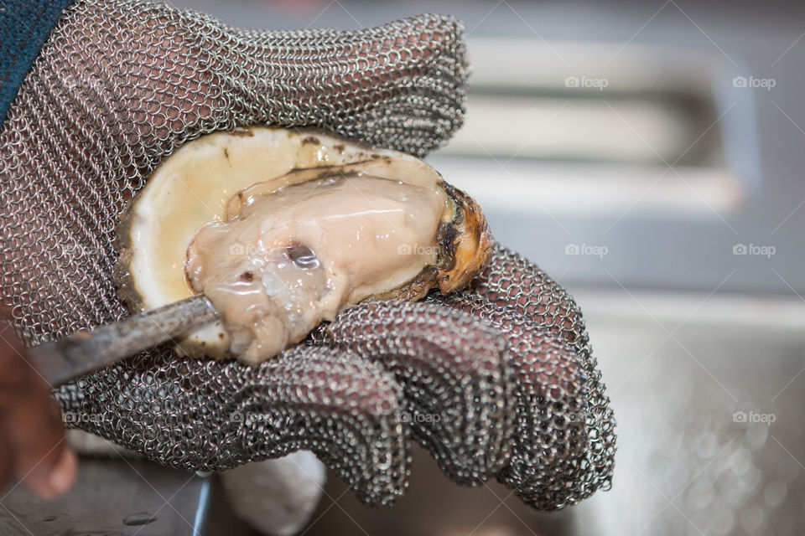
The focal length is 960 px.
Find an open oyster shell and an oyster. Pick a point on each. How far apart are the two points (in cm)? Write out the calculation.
Open oyster shell: at (276, 171), depth ≈ 24.7 cm
Oyster: at (292, 235), depth ≈ 23.0 cm
Offset across the image ≈ 1.8 cm
Depth offset = 24.7 - 23.0 = 1.7 cm
Total distance = √(offset across the image² + depth offset²) = √(1.8² + 1.7²) = 2.5 cm
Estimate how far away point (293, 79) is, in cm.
24.5
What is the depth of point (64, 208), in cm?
23.7
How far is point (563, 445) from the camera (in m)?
0.22
